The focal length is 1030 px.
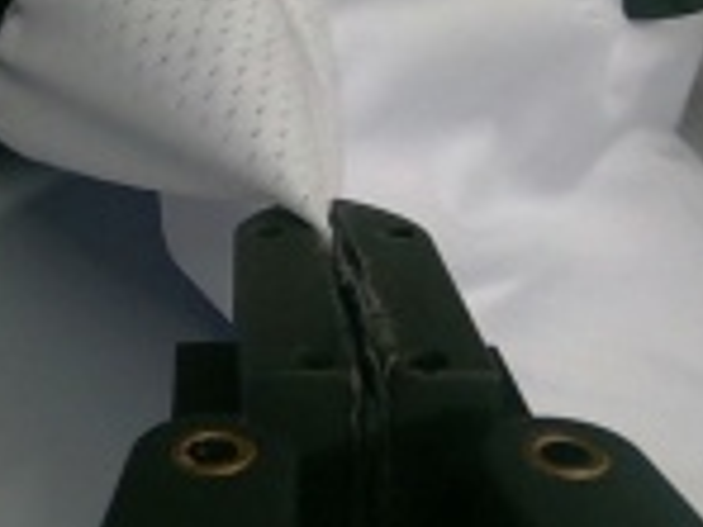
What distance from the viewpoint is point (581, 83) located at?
0.720 ft

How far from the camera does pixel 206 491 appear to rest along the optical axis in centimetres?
6.8

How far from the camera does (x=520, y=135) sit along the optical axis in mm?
213

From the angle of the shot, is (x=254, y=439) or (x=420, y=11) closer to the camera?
(x=254, y=439)

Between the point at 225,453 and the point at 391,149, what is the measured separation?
11.7 cm

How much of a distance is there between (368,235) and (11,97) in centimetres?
4.5

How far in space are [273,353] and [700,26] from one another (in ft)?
0.62

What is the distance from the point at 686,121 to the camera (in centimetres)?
30.0

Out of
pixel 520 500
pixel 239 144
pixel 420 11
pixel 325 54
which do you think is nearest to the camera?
pixel 520 500

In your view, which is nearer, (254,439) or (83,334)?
(254,439)

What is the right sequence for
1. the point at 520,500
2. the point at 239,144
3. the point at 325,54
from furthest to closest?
the point at 325,54 > the point at 239,144 > the point at 520,500

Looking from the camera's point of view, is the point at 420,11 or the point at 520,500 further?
the point at 420,11

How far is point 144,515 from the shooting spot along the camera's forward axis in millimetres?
65

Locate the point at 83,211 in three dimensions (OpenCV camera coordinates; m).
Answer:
(-0.042, -0.008, 0.157)

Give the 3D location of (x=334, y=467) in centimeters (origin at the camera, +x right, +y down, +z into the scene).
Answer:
(-0.2, 1.6, 8.2)

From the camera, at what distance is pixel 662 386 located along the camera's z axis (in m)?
0.23

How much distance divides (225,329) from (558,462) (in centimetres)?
9.3

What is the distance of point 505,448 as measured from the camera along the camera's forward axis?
7.6 centimetres

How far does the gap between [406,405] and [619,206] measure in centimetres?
17.6

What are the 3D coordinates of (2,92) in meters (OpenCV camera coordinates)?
(-0.041, -0.020, 0.115)

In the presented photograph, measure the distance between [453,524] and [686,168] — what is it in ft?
0.68

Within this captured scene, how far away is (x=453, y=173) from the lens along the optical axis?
200 mm

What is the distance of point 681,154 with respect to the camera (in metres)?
0.27
